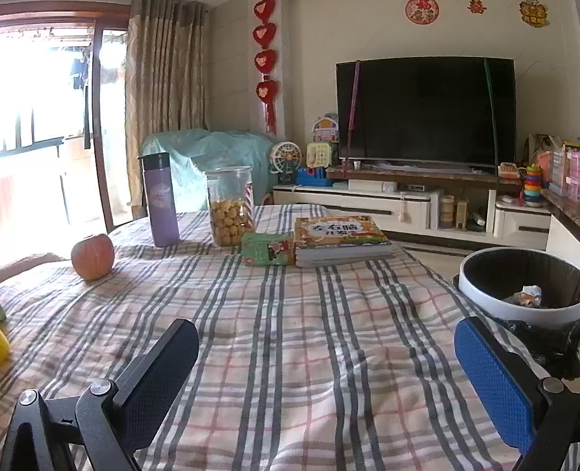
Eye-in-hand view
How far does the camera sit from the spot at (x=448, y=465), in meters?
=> 0.149 m
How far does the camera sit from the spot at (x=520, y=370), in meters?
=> 0.061 m
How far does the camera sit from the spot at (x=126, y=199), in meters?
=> 2.486 m
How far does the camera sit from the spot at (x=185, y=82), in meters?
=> 2.625 m
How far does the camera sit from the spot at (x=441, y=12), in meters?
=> 1.570 m
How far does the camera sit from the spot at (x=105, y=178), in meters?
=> 2.309 m
